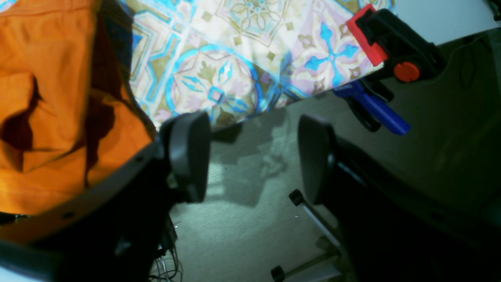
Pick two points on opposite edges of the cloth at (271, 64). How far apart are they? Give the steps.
Physical size ≈ 23.8 cm
Edge pixels: (122, 64), (371, 64)
Size in pixels = 371 - 122 = 249 px
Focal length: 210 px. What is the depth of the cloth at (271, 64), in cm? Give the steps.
Depth = focal length · physical size / size in pixels = 210 · 23.8 / 249 = 20.1 cm
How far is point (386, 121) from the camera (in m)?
0.288
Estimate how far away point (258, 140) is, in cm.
106.4
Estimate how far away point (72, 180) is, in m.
0.158
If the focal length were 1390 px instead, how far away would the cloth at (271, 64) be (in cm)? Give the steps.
Depth = focal length · physical size / size in pixels = 1390 · 23.8 / 249 = 132.9 cm
